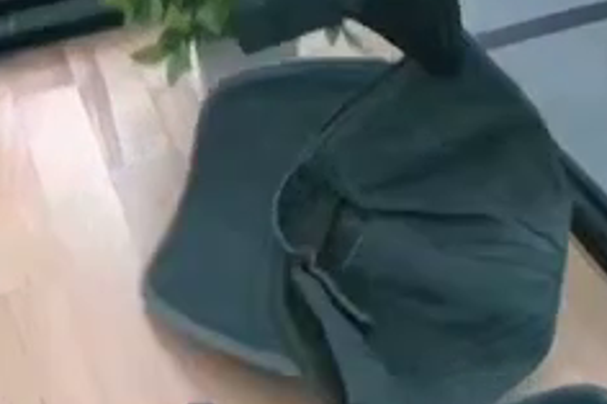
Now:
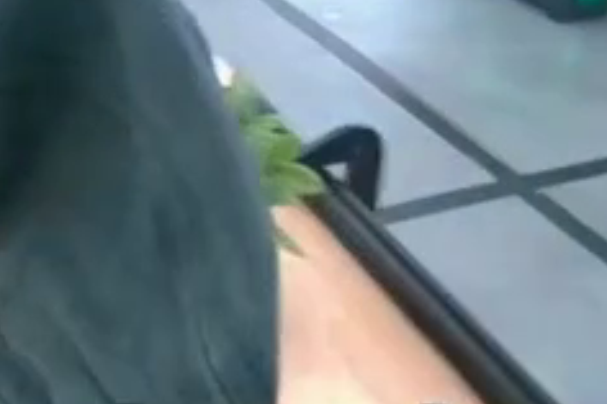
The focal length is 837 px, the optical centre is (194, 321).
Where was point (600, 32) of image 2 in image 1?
out of view
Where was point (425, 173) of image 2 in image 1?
out of view
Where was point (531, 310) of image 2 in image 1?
out of view
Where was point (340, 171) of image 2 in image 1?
out of view
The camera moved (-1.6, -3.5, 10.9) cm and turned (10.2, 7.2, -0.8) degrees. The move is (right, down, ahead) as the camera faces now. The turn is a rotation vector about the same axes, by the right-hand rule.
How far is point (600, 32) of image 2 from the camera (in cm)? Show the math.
Match in image 1: out of view, so can't triangulate
Depth ≈ 303.6 cm
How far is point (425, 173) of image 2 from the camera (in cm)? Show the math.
Match in image 1: out of view, so can't triangulate
Depth ≈ 223.6 cm
